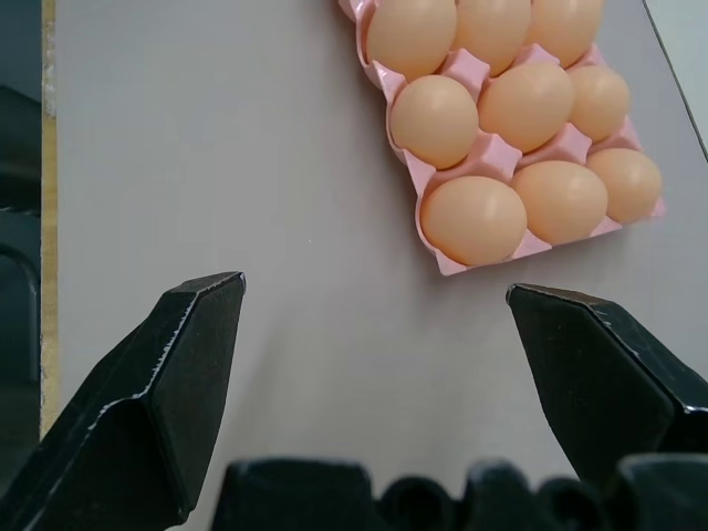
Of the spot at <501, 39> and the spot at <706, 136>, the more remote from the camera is the spot at <706, 136>.
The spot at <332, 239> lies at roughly 20.3 centimetres from the camera.
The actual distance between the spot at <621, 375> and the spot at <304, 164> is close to 17.3 centimetres.
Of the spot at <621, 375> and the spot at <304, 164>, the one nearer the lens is the spot at <621, 375>.
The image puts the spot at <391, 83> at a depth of 20.0 centimetres.
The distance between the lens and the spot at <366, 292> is 19.9 centimetres.
